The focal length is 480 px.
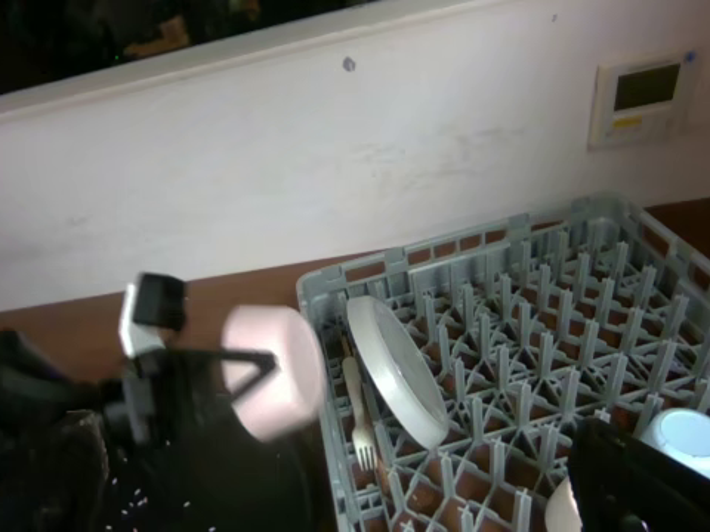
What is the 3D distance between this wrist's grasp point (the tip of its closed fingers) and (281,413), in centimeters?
30.3

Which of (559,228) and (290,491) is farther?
(559,228)

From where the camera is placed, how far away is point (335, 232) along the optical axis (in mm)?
857

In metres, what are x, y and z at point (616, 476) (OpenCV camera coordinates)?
(0.043, 0.035, 0.081)

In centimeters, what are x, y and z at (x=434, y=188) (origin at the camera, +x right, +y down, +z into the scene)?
(13.1, -12.9, 80.5)

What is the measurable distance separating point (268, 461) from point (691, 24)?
0.797 metres

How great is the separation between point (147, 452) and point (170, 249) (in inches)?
23.50

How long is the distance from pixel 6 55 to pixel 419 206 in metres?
0.678

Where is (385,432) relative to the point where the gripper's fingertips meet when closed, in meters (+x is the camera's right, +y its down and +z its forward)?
(0.041, 0.163, 0.477)

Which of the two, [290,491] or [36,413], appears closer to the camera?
[36,413]

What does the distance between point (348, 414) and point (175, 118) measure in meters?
0.501

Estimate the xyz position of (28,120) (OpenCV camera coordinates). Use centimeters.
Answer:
(-50.3, -22.5, 70.8)

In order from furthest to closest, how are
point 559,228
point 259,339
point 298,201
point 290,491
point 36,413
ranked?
point 298,201 > point 559,228 > point 290,491 > point 259,339 > point 36,413

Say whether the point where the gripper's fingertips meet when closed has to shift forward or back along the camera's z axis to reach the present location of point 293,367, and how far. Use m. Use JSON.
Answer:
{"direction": "forward", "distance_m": 0.297}

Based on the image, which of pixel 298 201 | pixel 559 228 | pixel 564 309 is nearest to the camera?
pixel 564 309

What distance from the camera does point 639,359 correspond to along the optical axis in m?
0.590

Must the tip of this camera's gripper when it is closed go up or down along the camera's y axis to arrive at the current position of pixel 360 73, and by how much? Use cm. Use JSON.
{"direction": "up", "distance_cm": 31.0}

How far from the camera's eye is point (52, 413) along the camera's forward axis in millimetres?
327

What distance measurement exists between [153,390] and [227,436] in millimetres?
322

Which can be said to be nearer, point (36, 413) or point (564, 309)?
point (36, 413)

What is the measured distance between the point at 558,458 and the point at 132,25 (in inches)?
30.66

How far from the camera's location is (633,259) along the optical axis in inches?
27.24

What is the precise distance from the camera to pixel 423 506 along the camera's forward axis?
510mm

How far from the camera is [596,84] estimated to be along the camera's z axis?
2.315ft

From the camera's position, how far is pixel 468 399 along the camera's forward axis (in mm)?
593

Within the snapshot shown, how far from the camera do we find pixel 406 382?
1.518ft

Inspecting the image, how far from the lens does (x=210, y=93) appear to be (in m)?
0.694
